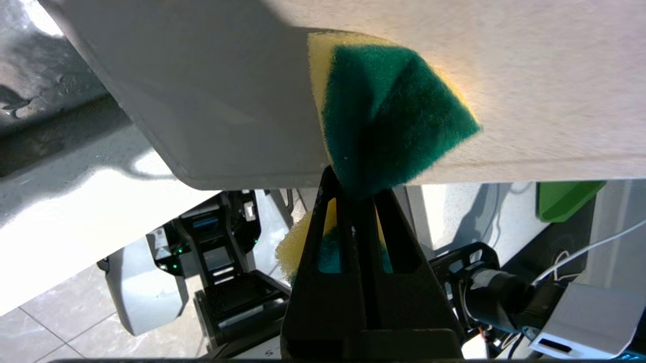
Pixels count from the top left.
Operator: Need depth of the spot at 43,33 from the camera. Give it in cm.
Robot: Estimated at 40.3 centimeters.
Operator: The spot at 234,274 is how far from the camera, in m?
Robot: It's roughly 0.895 meters from the lens.
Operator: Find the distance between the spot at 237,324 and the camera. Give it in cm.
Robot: Around 51.7 centimeters.
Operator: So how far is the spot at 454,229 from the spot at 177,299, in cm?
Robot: Roughly 84.9 centimeters.
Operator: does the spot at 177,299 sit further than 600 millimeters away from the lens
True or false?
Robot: True
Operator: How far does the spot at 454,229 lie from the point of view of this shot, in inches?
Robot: I'd estimate 22.4 inches.
